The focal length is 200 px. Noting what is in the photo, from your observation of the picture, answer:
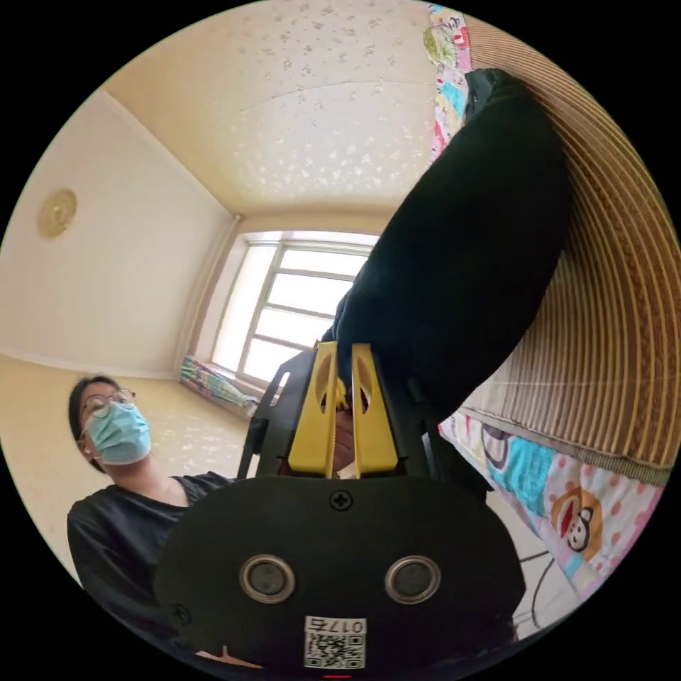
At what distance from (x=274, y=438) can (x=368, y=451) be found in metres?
0.034

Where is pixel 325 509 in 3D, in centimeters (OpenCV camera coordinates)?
(-0.3, 4.2, 4.2)

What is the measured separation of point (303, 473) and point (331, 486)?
15mm

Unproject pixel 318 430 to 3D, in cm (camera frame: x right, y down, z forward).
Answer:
(-0.7, 3.1, 7.0)

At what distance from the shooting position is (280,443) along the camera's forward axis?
65 millimetres

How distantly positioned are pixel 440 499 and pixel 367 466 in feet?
0.085

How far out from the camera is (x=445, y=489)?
4.4 centimetres

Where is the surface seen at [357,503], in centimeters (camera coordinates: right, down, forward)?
(0.5, 4.1, 4.3)

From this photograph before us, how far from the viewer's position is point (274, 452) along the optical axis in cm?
6.2

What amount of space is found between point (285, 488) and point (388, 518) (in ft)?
0.095

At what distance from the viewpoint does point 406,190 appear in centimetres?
164.7

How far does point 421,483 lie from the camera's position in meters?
0.047

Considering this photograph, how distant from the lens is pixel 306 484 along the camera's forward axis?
0.048 meters

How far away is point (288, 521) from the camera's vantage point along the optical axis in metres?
0.039

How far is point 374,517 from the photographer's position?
4.0cm

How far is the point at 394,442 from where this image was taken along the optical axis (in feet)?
0.216

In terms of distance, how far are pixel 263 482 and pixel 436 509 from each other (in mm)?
49
